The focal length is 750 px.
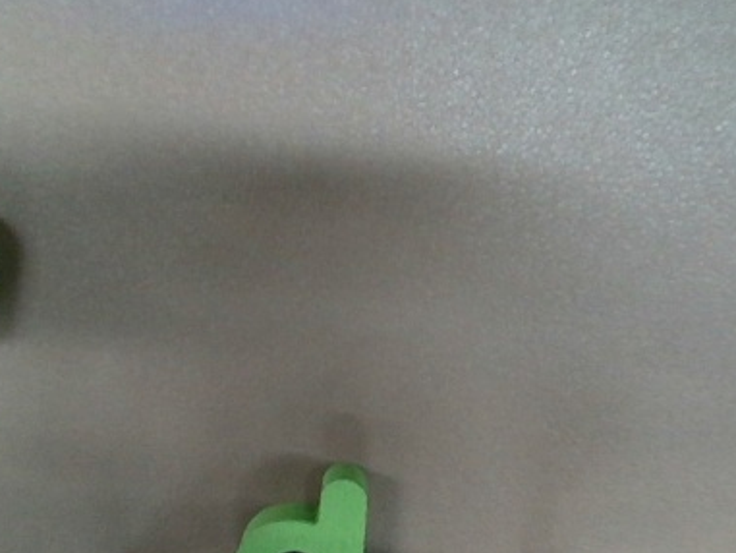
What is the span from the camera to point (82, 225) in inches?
5.22

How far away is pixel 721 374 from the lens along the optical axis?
0.434ft

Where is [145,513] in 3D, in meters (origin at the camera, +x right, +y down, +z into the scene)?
(-0.043, 0.045, 0.140)

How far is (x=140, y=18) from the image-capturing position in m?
0.127

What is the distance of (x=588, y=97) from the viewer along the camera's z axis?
12.7 centimetres

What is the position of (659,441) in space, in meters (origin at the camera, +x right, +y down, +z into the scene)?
(0.054, 0.030, 0.135)

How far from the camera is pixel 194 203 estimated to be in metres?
0.131

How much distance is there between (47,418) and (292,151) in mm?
67

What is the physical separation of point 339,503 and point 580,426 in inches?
1.82

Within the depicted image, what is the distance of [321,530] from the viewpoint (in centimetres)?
13.0

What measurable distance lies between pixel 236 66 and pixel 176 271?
0.037 meters

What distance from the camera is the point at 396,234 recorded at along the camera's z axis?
131 millimetres

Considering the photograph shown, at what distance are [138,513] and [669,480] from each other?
101 mm

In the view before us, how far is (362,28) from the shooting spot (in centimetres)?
12.6

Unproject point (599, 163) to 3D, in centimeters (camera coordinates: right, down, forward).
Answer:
(3.9, -1.9, 12.8)

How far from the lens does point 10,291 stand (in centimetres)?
13.5

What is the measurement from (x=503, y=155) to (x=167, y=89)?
58mm

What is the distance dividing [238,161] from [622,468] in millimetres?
89
